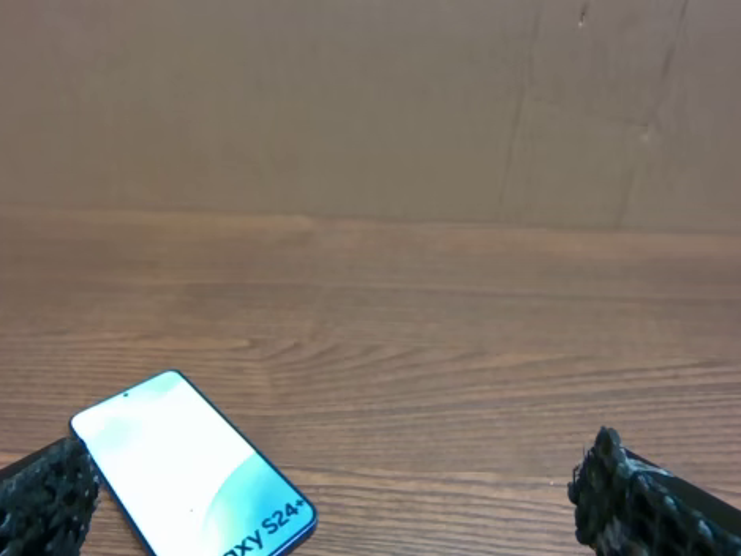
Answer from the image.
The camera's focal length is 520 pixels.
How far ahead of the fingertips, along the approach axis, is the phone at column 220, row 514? 4.4 inches.
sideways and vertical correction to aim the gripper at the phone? Left by 2.5 inches and down by 5.8 inches.
